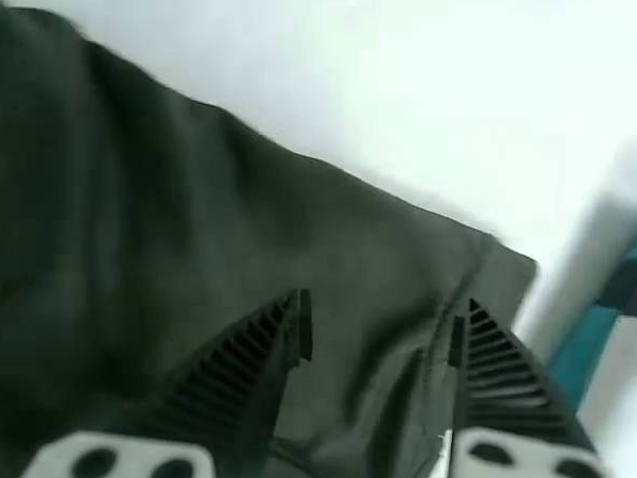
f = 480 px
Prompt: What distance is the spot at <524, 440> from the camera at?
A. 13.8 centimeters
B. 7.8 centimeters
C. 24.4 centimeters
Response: B

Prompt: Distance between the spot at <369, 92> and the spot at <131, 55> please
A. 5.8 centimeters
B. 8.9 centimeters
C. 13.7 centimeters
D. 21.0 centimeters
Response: B

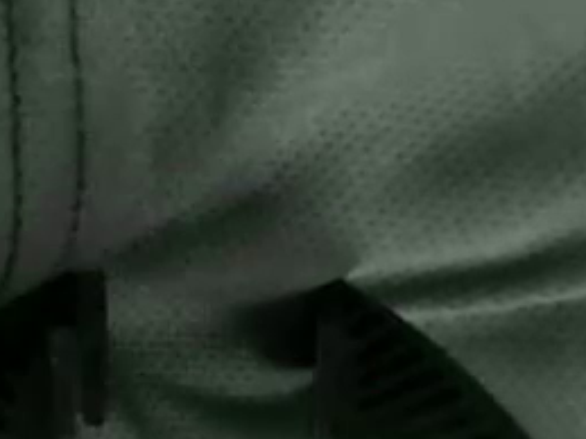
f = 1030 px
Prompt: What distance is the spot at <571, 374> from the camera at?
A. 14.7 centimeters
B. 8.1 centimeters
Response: A

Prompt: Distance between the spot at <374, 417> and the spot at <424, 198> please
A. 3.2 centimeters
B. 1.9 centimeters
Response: A

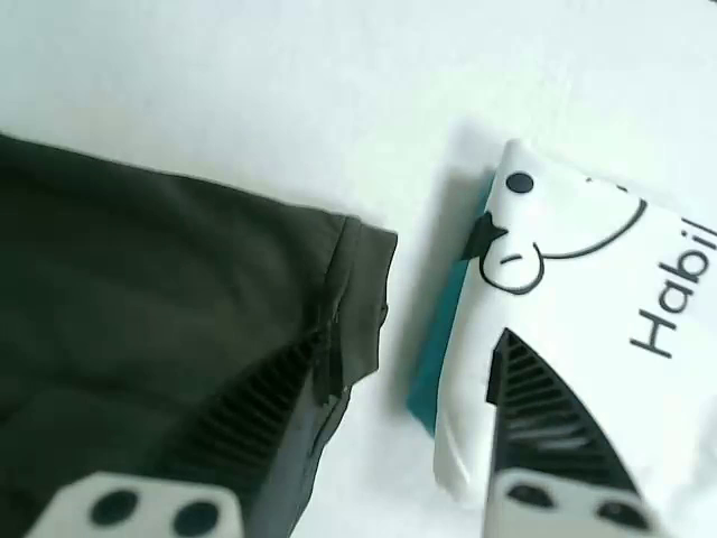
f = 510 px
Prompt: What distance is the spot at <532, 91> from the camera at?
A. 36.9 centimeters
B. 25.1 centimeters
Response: B

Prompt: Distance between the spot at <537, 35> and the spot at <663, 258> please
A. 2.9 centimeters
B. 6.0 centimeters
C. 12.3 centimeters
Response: C

